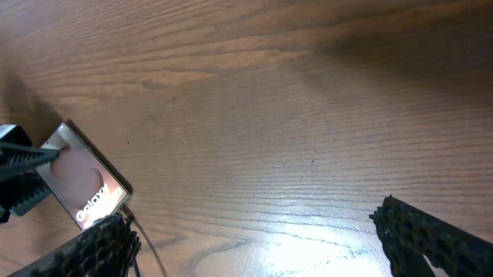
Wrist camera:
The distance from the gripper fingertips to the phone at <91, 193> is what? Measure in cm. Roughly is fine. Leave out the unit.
32

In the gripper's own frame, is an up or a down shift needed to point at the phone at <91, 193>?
down

